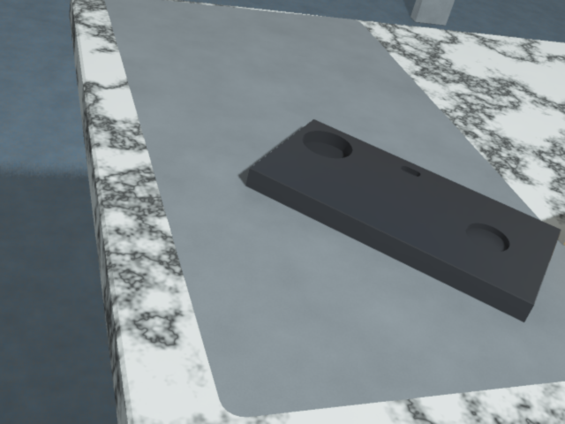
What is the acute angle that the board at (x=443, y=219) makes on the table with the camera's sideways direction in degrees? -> 28 deg
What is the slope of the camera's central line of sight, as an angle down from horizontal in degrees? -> 34 deg
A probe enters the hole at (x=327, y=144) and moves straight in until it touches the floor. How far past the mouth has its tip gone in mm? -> 9 mm
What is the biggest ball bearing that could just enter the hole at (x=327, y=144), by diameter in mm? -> 35 mm
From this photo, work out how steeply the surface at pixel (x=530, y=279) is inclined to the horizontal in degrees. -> 0 deg
